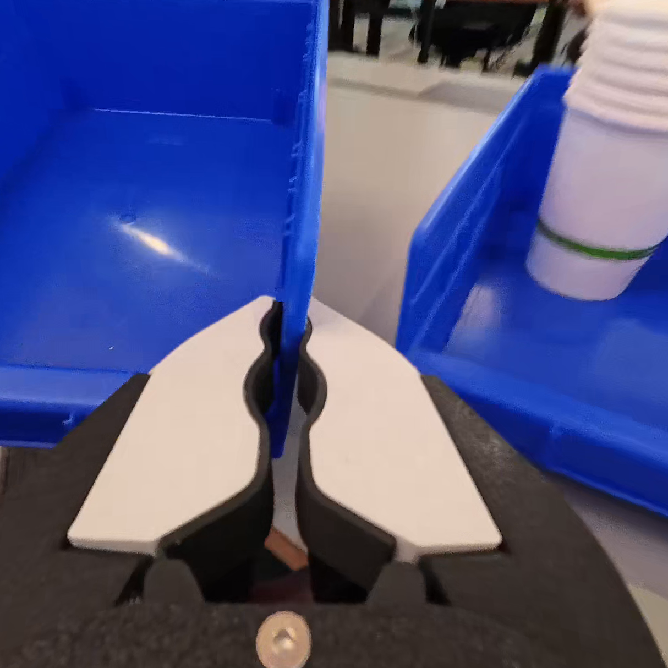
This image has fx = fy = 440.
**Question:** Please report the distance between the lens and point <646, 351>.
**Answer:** Looks like 10.9in.

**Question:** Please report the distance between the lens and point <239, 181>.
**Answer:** Looks like 11.2in.

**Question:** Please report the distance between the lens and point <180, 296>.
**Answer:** Looks like 8.6in.

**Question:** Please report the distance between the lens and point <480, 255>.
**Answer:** Looks like 12.3in.

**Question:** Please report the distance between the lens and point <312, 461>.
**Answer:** Looks like 3.0in.

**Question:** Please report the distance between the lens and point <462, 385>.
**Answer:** Looks like 7.3in.

